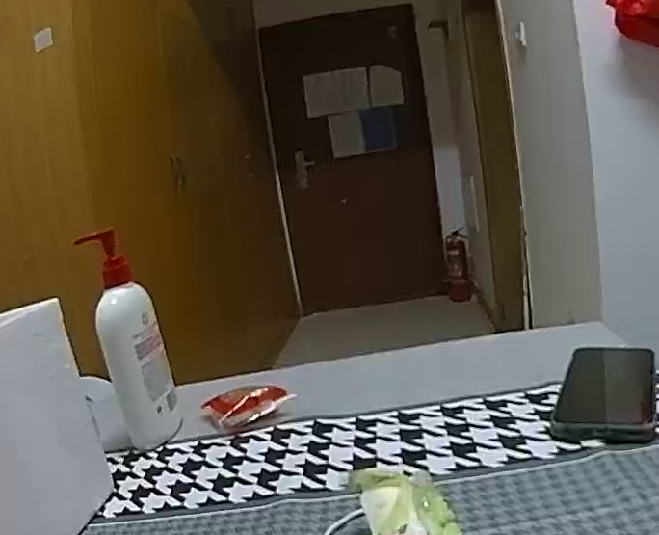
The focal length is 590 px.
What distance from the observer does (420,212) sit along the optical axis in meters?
3.978

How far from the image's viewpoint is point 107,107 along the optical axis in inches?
66.12

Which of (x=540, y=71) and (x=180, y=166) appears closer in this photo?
(x=540, y=71)

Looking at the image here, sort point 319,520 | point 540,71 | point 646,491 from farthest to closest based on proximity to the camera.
point 540,71
point 319,520
point 646,491

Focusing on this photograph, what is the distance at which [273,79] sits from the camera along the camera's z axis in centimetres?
393.4

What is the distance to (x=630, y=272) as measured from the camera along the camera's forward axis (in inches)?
51.57

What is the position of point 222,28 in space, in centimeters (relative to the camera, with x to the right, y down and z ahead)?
(-61.7, -131.8, 301.7)

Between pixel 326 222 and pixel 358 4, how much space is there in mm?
1544

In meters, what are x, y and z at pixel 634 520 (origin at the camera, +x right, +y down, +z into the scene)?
(0.165, 0.134, 0.269)

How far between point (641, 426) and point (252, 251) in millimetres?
2928

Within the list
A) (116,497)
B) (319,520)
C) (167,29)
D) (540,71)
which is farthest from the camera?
(167,29)

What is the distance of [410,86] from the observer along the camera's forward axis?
151.21 inches

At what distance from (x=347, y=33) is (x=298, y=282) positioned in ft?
5.798

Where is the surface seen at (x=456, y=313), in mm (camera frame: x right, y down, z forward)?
(771, 277, 3546)

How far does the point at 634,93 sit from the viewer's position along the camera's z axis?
1238 mm

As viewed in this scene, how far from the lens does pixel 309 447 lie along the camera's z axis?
1.459 feet

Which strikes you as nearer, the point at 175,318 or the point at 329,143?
the point at 175,318

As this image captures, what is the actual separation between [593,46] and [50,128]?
4.623 feet

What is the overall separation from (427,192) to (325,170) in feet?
2.301

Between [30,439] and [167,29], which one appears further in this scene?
[167,29]

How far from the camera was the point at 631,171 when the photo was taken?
127.0 cm

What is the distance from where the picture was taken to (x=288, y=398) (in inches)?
21.03

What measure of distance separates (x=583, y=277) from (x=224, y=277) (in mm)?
1653
